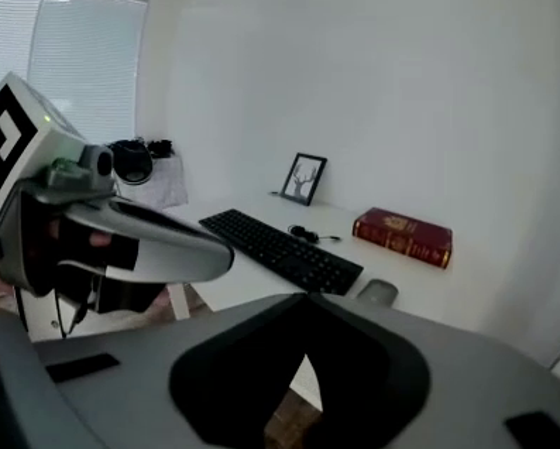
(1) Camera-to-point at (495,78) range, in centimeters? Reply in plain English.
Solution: Looks like 31.7 cm.
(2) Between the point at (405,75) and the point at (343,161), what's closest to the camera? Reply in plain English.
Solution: Looks like the point at (405,75).
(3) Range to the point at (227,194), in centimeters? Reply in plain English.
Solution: Maybe 135.7 cm.
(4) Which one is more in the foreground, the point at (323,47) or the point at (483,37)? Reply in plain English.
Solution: The closer one is the point at (483,37).
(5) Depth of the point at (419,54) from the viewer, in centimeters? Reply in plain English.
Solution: Roughly 44.0 cm from the viewpoint.
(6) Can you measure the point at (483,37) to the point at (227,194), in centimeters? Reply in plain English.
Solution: roughly 143.2 cm
